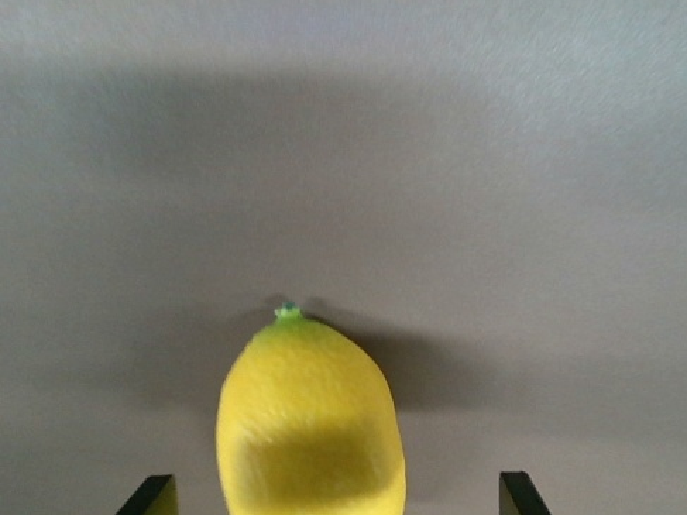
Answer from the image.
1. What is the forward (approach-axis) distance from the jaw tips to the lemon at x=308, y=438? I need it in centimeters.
Still 0.6 cm.
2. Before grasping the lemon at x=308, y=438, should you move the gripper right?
no
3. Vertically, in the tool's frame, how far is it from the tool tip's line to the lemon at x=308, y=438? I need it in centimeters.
Approximately 1.1 cm up.
